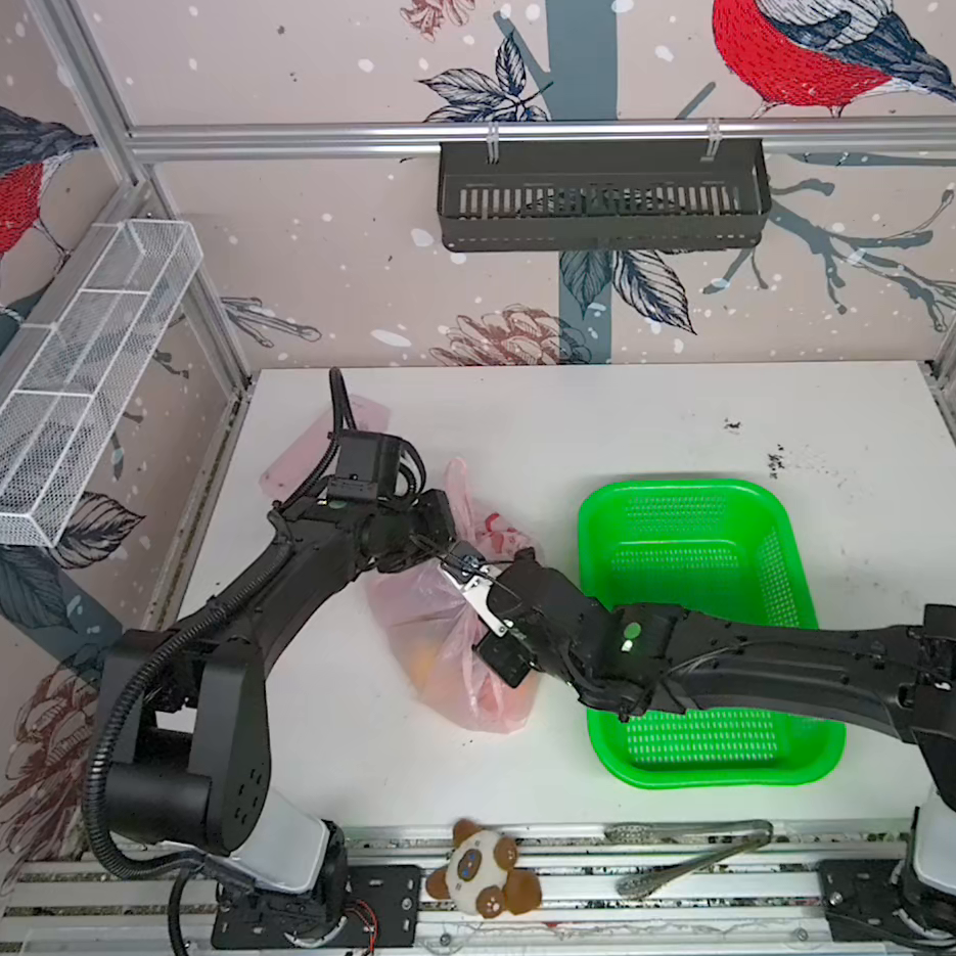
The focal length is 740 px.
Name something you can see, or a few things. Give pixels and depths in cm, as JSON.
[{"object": "orange fruit in bag", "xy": [421, 668], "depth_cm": 85.9}, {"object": "metal tongs on rail", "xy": [640, 832], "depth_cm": 80.4}, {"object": "white wire mesh shelf", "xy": [21, 483], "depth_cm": 71.4}, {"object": "panda plush toy", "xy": [482, 874], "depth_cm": 73.8}, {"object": "aluminium horizontal frame bar", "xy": [481, 133], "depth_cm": 94.0}]
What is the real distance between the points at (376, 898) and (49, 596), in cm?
49.0
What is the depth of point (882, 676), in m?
0.477
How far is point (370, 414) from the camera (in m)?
1.205
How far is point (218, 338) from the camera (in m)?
1.211
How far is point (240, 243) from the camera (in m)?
1.112
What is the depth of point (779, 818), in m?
0.811
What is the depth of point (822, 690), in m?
0.498
